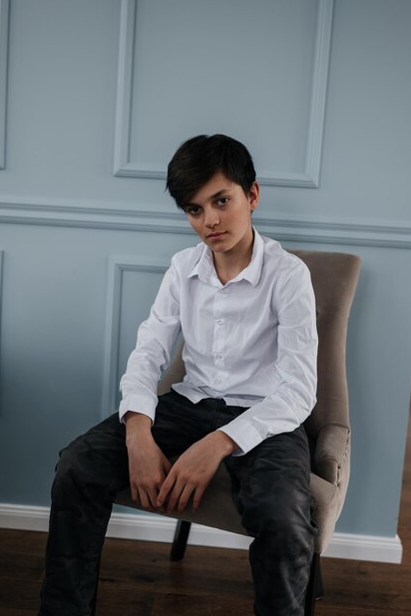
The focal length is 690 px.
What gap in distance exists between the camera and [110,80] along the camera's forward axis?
1780 mm

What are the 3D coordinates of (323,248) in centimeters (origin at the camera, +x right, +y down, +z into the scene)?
(31, -16, 182)

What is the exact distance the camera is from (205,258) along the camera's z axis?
1527 mm

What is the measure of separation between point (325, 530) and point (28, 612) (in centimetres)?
74

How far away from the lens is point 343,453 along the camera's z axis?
1439 millimetres

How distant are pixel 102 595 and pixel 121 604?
0.06 meters

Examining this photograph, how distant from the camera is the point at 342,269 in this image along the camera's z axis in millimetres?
1683

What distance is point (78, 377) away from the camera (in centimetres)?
192

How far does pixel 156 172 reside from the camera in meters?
1.80

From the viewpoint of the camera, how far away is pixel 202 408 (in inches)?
59.4

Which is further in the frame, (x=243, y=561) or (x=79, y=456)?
(x=243, y=561)

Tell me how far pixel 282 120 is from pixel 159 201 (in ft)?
1.26

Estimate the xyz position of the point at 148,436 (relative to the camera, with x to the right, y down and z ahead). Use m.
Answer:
(-0.11, 0.25, 1.35)

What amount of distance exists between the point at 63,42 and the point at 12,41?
133 mm

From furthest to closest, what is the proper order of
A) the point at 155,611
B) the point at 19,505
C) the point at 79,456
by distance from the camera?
the point at 19,505, the point at 155,611, the point at 79,456

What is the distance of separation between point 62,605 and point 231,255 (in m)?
0.78

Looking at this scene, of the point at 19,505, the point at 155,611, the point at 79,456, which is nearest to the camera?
the point at 79,456

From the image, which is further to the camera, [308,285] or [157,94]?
[157,94]

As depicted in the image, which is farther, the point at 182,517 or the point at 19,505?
the point at 19,505

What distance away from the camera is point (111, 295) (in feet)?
6.10

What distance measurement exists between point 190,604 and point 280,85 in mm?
1305

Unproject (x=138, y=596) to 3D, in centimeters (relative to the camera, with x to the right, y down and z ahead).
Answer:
(-16, 70, 167)

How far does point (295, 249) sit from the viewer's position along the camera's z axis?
1.77 m
